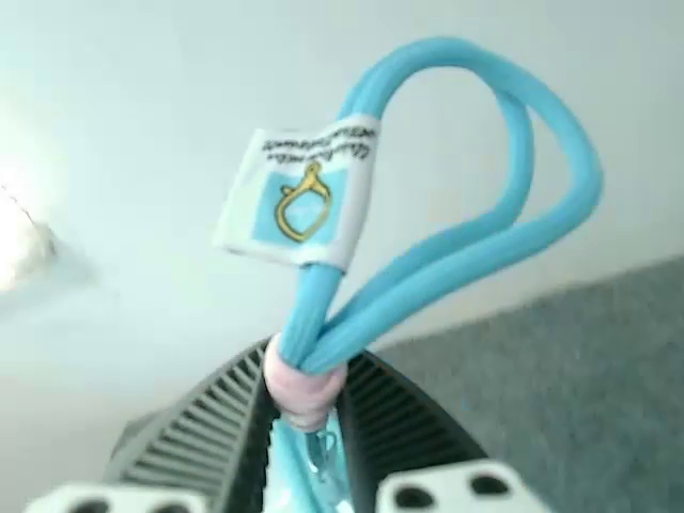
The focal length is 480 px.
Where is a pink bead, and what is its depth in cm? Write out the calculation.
Pixel: (305, 388)
Endpoints: (265, 371), (335, 402)
Apparent span = √((335 - 265)² + (402 - 371)²) = 77 px
Actual span ≈ 1.7 cm
Distance from the camera = focal length · actual span / apparent span = 480 · 1.7 / 77 = 10.6 cm
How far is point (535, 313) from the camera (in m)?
0.466
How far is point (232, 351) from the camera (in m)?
0.576
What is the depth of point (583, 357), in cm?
41.5
